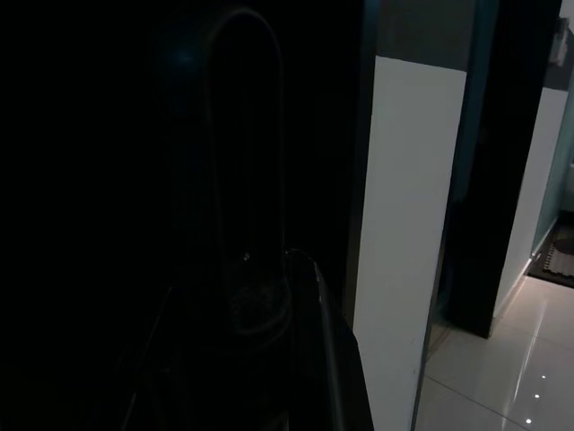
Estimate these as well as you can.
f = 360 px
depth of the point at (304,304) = 74 mm
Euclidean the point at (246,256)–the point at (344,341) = 25 mm
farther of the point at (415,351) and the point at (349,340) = the point at (415,351)
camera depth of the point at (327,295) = 77 mm
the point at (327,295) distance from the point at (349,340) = 10 mm
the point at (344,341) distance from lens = 69 mm
